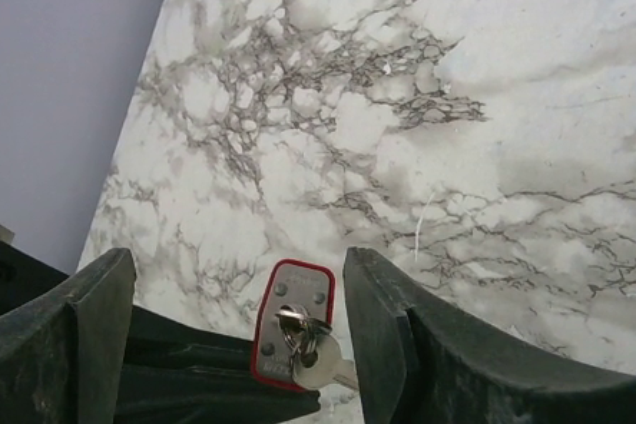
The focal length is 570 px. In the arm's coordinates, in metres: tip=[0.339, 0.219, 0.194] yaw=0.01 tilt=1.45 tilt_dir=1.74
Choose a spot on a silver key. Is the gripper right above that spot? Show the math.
Silver key: pixel (323, 360)
Spot straight below the gripper: (278, 268)
Error right in the image: about 0.009 m
Error up in the image: about -0.026 m
Image right, in the arm's axes = (cos(yaw), sin(yaw)) = (cos(0.01), sin(0.01)) = (1.000, 0.010)
Image up, in the arm's axes = (-sin(yaw), cos(yaw)) = (-0.010, 1.000)
Move = error right * image right + error up * image up = 0.009 * (1.000, 0.010) + (-0.026) * (-0.010, 1.000) = (0.009, -0.026) m
New position = tip + move = (0.339, 0.219) + (0.009, -0.026) = (0.348, 0.193) m
Length of the move = sqrt(0.009^2 + (-0.026)^2) = 0.028 m
Lined up (within 0.02 m)? 0.028 >= 0.02, so no
